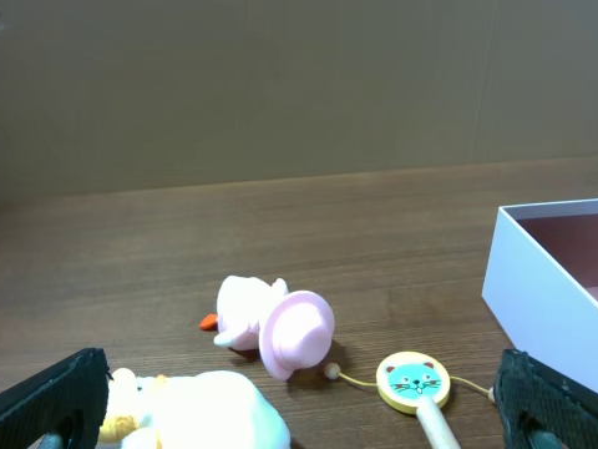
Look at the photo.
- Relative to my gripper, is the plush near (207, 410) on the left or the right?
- Left
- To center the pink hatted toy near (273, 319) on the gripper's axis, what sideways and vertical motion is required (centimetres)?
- 2.1 centimetres to the left, 10.9 centimetres down
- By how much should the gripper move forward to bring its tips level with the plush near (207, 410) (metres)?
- 0.075 metres
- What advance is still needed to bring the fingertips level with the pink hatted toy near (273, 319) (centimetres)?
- 15.2 centimetres
